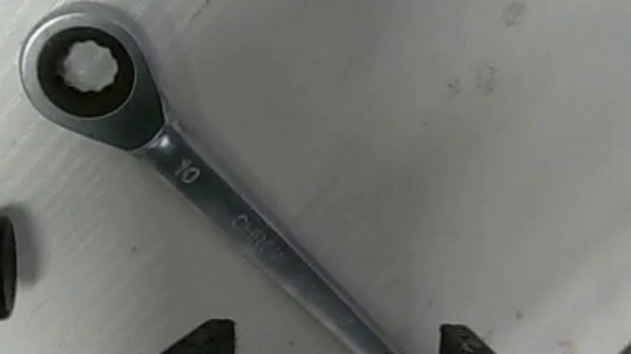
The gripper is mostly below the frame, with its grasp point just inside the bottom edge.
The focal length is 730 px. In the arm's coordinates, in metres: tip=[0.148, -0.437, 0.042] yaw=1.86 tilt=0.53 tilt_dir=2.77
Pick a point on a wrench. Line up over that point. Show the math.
Wrench: pixel (126, 113)
Spot straight below the gripper: (304, 286)
Offset right in the picture ≈ -0.034 m
Offset up in the picture ≈ 0.046 m
Picture right, in the arm's axes = (cos(yaw), sin(yaw)) = (cos(1.86), sin(1.86)) = (-0.285, 0.958)
Picture up, in the arm's axes = (-sin(yaw), cos(yaw)) = (-0.958, -0.285)
Move = offset right · picture right + offset up · picture up = -0.034 · (-0.285, 0.958) + 0.046 · (-0.958, -0.285) = (-0.034, -0.046) m
Goal = tip + move = (0.148, -0.437) + (-0.034, -0.046) = (0.114, -0.483) m
Length of the move = √((-0.034)² + (-0.046)²) = 0.057 m
Lined up to begin with (within 0.02 m)? 0.057 ≥ 0.02, so no
